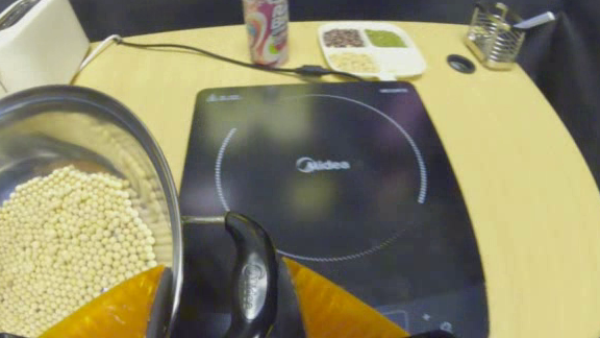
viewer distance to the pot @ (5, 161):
189 mm
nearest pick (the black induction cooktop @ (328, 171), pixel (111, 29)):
the black induction cooktop @ (328, 171)
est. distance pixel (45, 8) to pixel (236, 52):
332 mm
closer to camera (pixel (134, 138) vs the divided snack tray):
pixel (134, 138)
